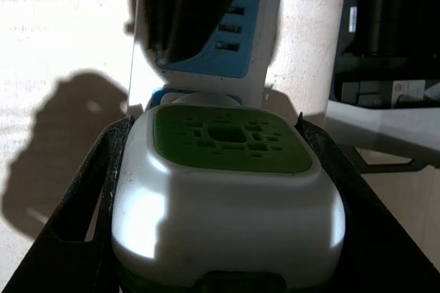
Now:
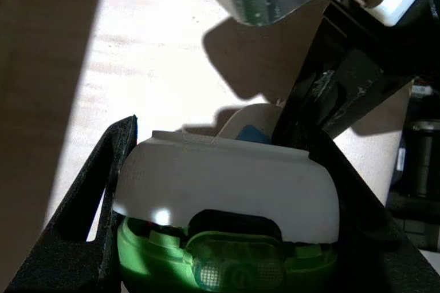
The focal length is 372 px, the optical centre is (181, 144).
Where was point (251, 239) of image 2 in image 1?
on the gripper
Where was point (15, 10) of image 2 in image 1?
out of view
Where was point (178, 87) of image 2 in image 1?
[36, 8]
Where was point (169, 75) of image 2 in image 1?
out of view
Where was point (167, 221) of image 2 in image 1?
moved
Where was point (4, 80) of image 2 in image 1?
out of view
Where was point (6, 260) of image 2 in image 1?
out of view
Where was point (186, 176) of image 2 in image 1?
moved
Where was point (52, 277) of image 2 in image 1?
on the gripper
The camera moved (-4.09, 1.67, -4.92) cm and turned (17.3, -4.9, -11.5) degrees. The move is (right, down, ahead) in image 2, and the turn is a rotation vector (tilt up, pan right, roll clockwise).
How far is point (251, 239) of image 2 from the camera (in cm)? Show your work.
Same point in image 1: it moves with the camera, so can't triangulate
Depth ≈ 7.5 cm
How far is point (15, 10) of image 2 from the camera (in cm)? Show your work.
Same point in image 1: out of view, so can't triangulate
Depth ≈ 25.0 cm
